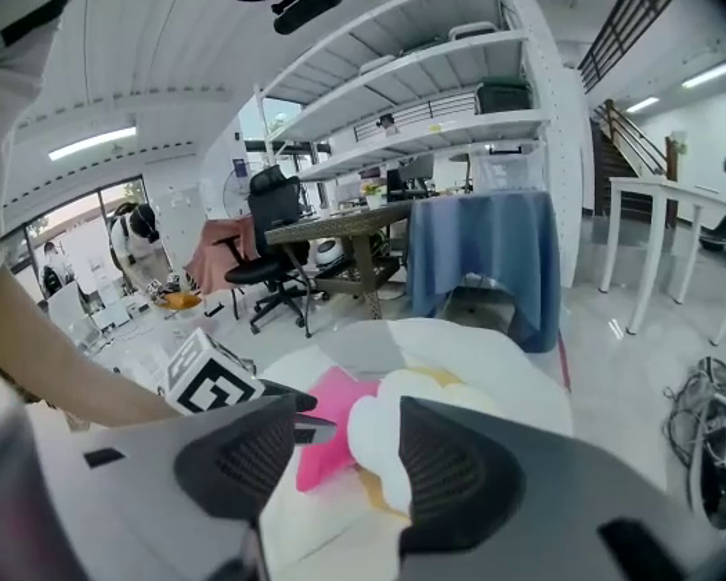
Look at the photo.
Taking 0.3 metres as the threshold, is the pink star at (338, 400) beyond it from the camera? Answer yes or no. Yes
Looking at this photo, is the surface at (249, 281) or the surface at (252, 163) farther from where the picture was taken? The surface at (252, 163)
Pick the nearer of the surface at (195, 144) and the surface at (527, 397). The surface at (527, 397)
camera distance: the surface at (291, 231) less than the surface at (387, 350)? Answer yes or no. No
